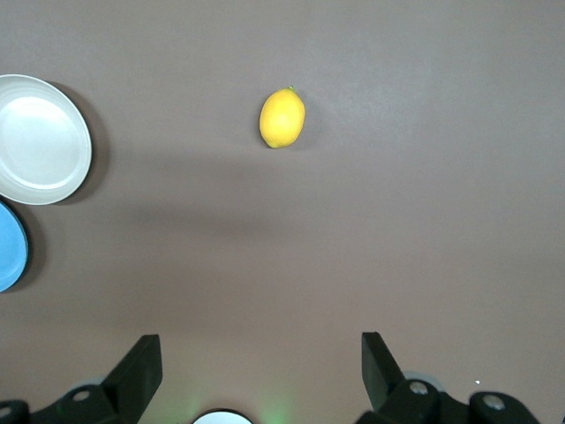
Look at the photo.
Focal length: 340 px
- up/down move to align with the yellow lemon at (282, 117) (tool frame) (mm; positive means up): 159
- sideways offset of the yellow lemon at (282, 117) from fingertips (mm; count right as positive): 12
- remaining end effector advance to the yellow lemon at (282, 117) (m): 0.349
